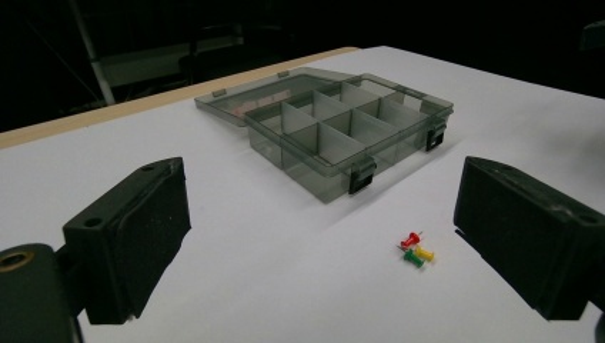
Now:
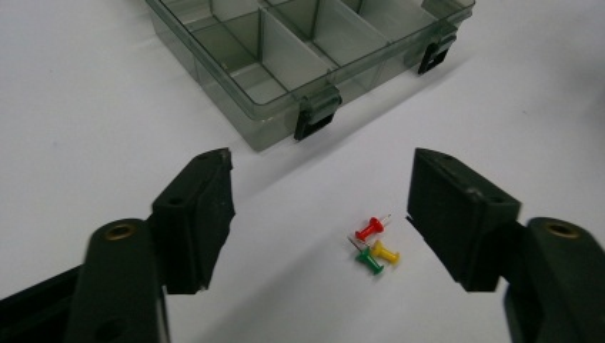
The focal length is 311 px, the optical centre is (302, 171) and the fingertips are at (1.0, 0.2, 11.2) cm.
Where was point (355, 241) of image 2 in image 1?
[402, 247]
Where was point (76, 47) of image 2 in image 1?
[203, 157]
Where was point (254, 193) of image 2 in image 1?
[327, 227]
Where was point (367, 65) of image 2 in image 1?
[389, 144]
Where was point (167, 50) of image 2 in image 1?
[259, 154]
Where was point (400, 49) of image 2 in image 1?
[408, 134]
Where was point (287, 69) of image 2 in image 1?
[337, 154]
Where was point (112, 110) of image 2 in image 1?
[229, 188]
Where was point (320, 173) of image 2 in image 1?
[370, 213]
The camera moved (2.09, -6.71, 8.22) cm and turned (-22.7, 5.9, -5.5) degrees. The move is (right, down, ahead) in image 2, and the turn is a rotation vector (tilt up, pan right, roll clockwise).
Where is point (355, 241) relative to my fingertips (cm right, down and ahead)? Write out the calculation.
Same point in image 1: (402, 247)
Lens distortion: small
Corrected for the turn = (402, 247) rotated by (22.7, -5.9, 5.5) degrees = (364, 129)
Disparity in y = 129 - 241 = -112 px
Pixels from centre = 129 - 171 = -42 px
Depth = (focal length × move down - pixels from centre × move ahead) / disparity = (311 × (-6.71) - (-42) × 8.22) / (-112) = (-2086.81 - (-345.24)) / (-112) = -1741.57 / (-112) = 15.5 cm
Right of the camera = (x - centre x) × depth / focal length = (355 - 302) × 15.5 / 311 = 2.6 cm
Down from the camera = (y - centre y) × depth / focal length = (241 - 171) × 15.5 / 311 = 3.5 cm
Offset = (right, down, depth) - fingertips = (2.6, 3.5, 15.5) - (1.0, 0.2, 11.2) = (1.6, 3.3, 4.3) cm
Between the fingers? no
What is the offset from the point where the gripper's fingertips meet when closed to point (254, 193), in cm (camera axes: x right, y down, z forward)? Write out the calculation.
Same point in image 1: (327, 227)
Lens distortion: small
Corrected for the turn = (327, 227) rotated by (22.7, -5.9, 5.5) degrees = (295, 103)
Disparity in y = 103 - 193 = -90 px
Pixels from centre = 103 - 171 = -68 px
Depth = (focal length × move down - pixels from centre × move ahead) / disparity = (311 × (-6.71) - (-68) × 8.22) / (-90) = (-2086.81 - (-558.96)) / (-90) = -1527.85 / (-90) = 17.0 cm
Right of the camera = (x - centre x) × depth / focal length = (254 - 302) × 17.0 / 311 = -2.6 cm
Down from the camera = (y - centre y) × depth / focal length = (193 - 171) × 17.0 / 311 = 1.2 cm
Offset = (right, down, depth) - fingertips = (-2.6, 1.2, 17.0) - (1.0, 0.2, 11.2) = (-3.6, 1.0, 5.8) cm
Between the fingers? no
